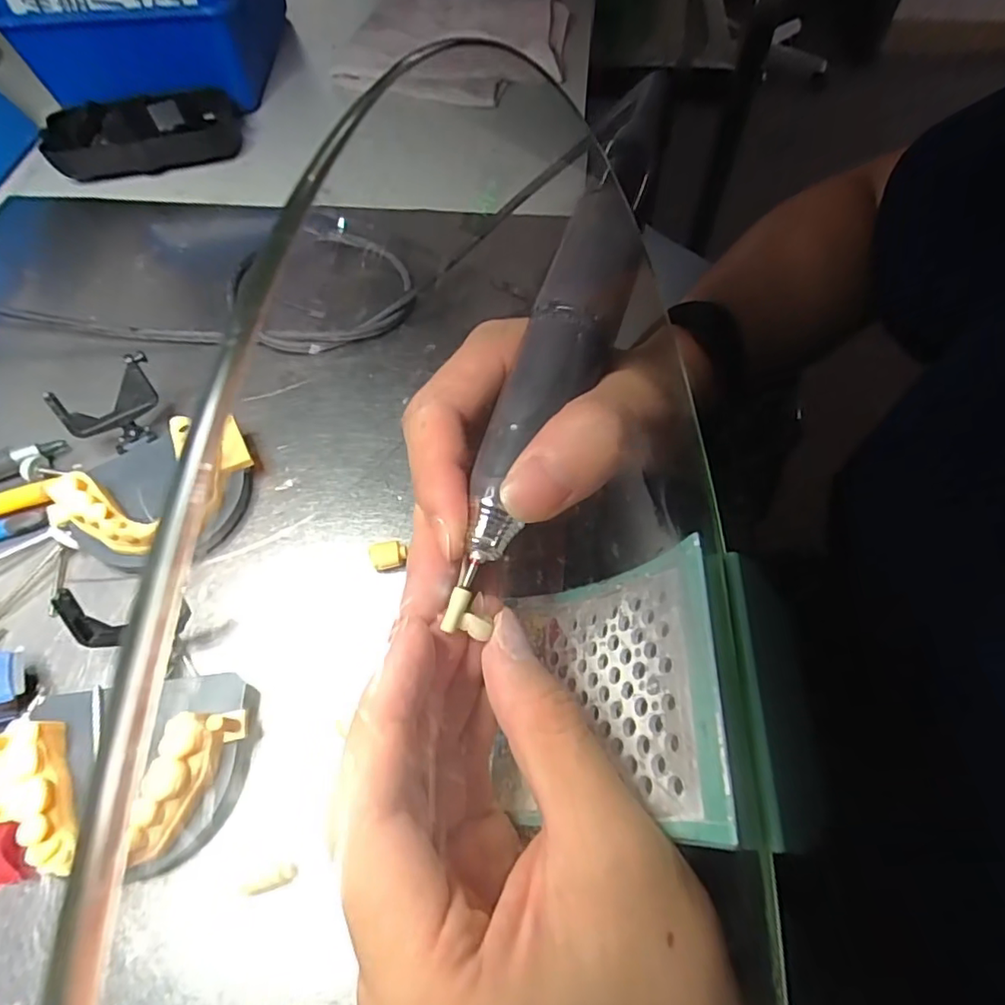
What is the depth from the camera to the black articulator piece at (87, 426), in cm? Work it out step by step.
Opposite edges: (48, 406), (147, 359)
Physical size across the view ≈ 4.9 cm
Size in the image = √((147 - 48)² + (406 - 359)²) = 110 px
Focal length ≈ 570 px
Depth = focal length × physical size / size in the image = 570 × 4.9 / 110 = 25.4 cm
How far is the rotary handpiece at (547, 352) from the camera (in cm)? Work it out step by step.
Opposite edges: (667, 76), (451, 632)
Physical size across the view ≈ 17.6 cm
Size in the image = √((667 - 451)² + (632 - 76)²) = 596 px
Depth = focal length × physical size / size in the image = 570 × 17.6 / 596 = 16.8 cm
